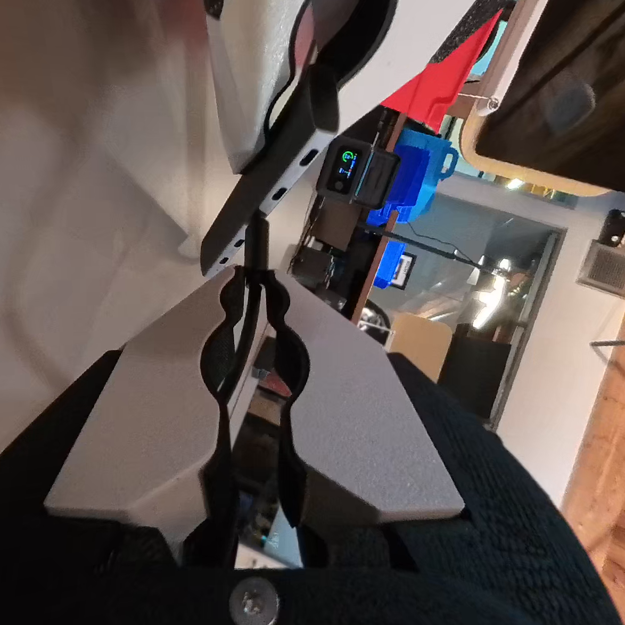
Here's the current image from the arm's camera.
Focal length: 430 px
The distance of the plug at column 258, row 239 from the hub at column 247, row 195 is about 0.7 in.
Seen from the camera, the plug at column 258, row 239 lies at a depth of 5.8 in.
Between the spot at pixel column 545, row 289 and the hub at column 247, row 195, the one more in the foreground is the hub at column 247, row 195.
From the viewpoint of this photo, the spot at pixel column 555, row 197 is 167.2 in away.
